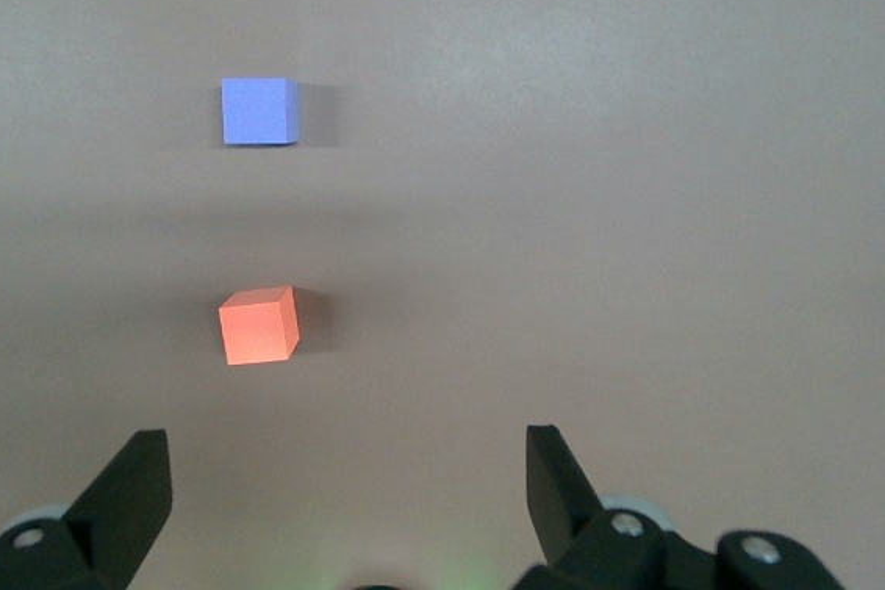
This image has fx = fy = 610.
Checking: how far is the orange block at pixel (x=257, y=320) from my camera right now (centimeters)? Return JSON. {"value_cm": 59.3}
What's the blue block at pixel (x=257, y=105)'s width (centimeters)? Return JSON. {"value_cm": 7.0}
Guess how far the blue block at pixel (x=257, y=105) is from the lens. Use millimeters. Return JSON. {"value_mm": 556}
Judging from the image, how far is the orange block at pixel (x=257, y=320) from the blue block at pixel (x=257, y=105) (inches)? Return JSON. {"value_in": 8.1}
